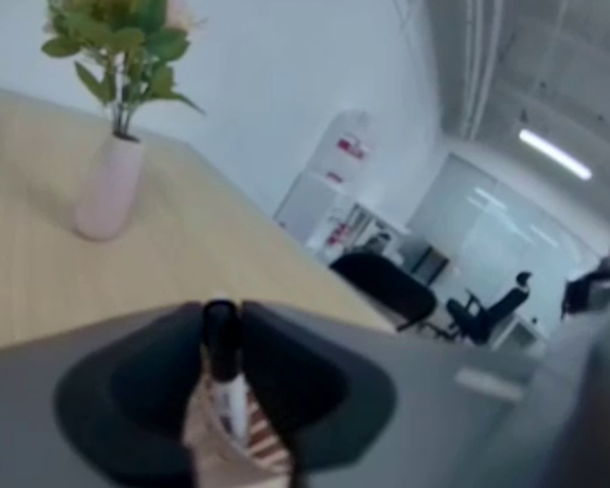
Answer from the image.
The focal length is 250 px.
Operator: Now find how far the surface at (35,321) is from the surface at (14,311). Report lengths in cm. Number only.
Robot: 1.9
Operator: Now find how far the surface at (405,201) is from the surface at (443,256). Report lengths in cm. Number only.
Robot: 123.0
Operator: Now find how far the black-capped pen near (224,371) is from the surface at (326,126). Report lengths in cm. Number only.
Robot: 161.3
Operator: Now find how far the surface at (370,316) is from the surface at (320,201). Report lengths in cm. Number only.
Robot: 113.4
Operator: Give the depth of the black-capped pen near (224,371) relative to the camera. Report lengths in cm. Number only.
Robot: 12.0
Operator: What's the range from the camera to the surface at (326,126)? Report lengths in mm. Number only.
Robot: 1512
